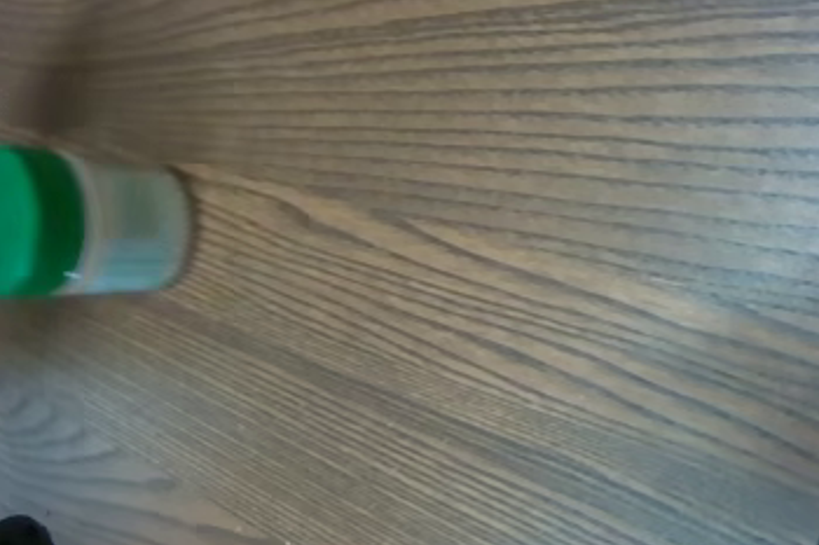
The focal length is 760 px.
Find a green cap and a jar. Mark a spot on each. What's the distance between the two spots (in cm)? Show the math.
Green cap: at (19, 207), depth ≈ 31.7 cm
Jar: at (71, 225), depth ≈ 33.0 cm
Difference in the image plane ≈ 1.7 cm
Depth difference = 33.0 - 31.7 = 1.3 cm
Total distance = √(difference in the image plane² + depth difference²) = √(1.7² + 1.3²) = 2.1 cm
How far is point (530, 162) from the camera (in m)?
0.285
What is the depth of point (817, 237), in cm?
23.4
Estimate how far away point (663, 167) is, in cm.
25.8
